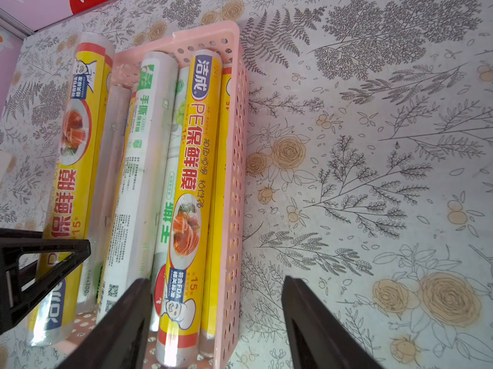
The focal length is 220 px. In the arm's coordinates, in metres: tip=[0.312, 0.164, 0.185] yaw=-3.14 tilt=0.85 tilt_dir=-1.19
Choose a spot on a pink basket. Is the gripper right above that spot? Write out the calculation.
Pink basket: at (217, 36)
Where the gripper would land: (275, 263)
Offset right in the image ≈ -0.037 m
Offset up in the image ≈ 0.233 m
Image right, in the arm's axes = (cos(yaw), sin(yaw)) = (cos(-3.14), sin(-3.14)) = (-1.000, -0.002)
Image up, in the arm's axes = (-sin(yaw), cos(yaw)) = (0.002, -1.000)
Move = offset right × image right + offset up × image up = -0.037 × (-1.000, -0.002) + 0.233 × (0.002, -1.000) = (0.037, -0.233) m
Goal = tip + move = (0.312, 0.164) + (0.037, -0.233) = (0.349, -0.069) m
Length of the move = √(0.037² + (-0.233)²) = 0.236 m
Lined up (within 0.02 m)? 0.236 ≥ 0.02, so no
